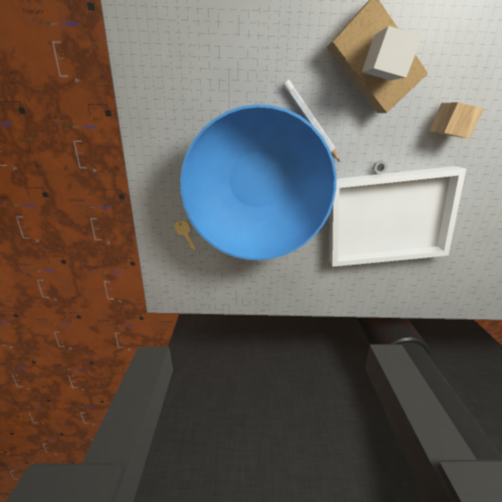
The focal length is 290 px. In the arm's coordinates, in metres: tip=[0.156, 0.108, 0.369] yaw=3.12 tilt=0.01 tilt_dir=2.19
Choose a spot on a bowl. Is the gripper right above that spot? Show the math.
Bowl: at (258, 182)
Where the gripper would land: (254, 174)
Error right in the picture ≈ 0.006 m
Error up in the picture ≈ -0.012 m
Picture right, in the arm's axes = (cos(yaw), sin(yaw)) = (cos(3.12), sin(3.12)) = (-1.000, 0.022)
Picture up, in the arm's axes = (-sin(yaw), cos(yaw)) = (-0.022, -1.000)
Move = error right · picture right + error up · picture up = 0.006 · (-1.000, 0.022) + (-0.012) · (-0.022, -1.000) = (-0.006, 0.012) m
Goal = tip + move = (0.156, 0.108) + (-0.006, 0.012) = (0.150, 0.120) m
Length of the move = √((-0.006)² + 0.012²) = 0.013 m
Lined up (within 0.02 m)? 0.013 < 0.02, so yes
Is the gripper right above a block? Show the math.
Block: at (391, 54)
Where the gripper would land: (254, 174)
Error right in the picture ≈ 0.141 m
Error up in the picture ≈ 0.132 m
Picture right, in the arm's axes = (cos(yaw), sin(yaw)) = (cos(3.12), sin(3.12)) = (-1.000, 0.022)
Picture up, in the arm's axes = (-sin(yaw), cos(yaw)) = (-0.022, -1.000)
Move = error right · picture right + error up · picture up = 0.141 · (-1.000, 0.022) + 0.132 · (-0.022, -1.000) = (-0.144, -0.129) m
Goal = tip + move = (0.156, 0.108) + (-0.144, -0.129) = (0.012, -0.021) m
Length of the move = √((-0.144)² + (-0.129)²) = 0.193 m
Lined up (within 0.02 m)? 0.193 ≥ 0.02, so no
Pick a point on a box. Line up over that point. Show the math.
Box: at (357, 52)
Where the gripper would land: (254, 174)
Error right in the picture ≈ 0.118 m
Error up in the picture ≈ 0.139 m
Picture right, in the arm's axes = (cos(yaw), sin(yaw)) = (cos(3.12), sin(3.12)) = (-1.000, 0.022)
Picture up, in the arm's axes = (-sin(yaw), cos(yaw)) = (-0.022, -1.000)
Move = error right · picture right + error up · picture up = 0.118 · (-1.000, 0.022) + 0.139 · (-0.022, -1.000) = (-0.121, -0.136) m
Goal = tip + move = (0.156, 0.108) + (-0.121, -0.136) = (0.035, -0.028) m
Length of the move = √((-0.121)² + (-0.136)²) = 0.182 m
Lined up before moving (within 0.02 m)? 0.182 ≥ 0.02, so no
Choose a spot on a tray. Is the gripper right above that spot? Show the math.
Tray: at (394, 215)
Where the gripper would land: (254, 174)
Error right in the picture ≈ 0.212 m
Error up in the picture ≈ -0.065 m
Picture right, in the arm's axes = (cos(yaw), sin(yaw)) = (cos(3.12), sin(3.12)) = (-1.000, 0.022)
Picture up, in the arm's axes = (-sin(yaw), cos(yaw)) = (-0.022, -1.000)
Move = error right · picture right + error up · picture up = 0.212 · (-1.000, 0.022) + (-0.065) · (-0.022, -1.000) = (-0.211, 0.070) m
Goal = tip + move = (0.156, 0.108) + (-0.211, 0.070) = (-0.055, 0.178) m
Length of the move = √((-0.211)² + 0.070²) = 0.222 m
Lined up (within 0.02 m)? 0.222 ≥ 0.02, so no
